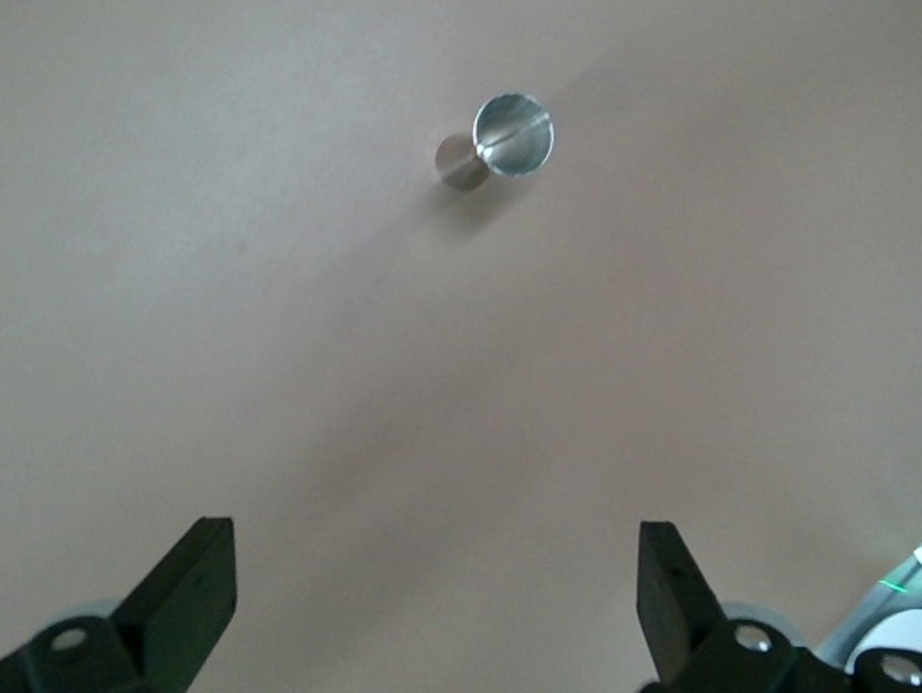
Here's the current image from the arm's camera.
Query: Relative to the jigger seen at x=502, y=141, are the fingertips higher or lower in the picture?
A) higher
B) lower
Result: B
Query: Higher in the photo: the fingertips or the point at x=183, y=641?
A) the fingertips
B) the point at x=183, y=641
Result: A
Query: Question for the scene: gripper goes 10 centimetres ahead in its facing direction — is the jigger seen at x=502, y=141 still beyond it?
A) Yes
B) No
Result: A
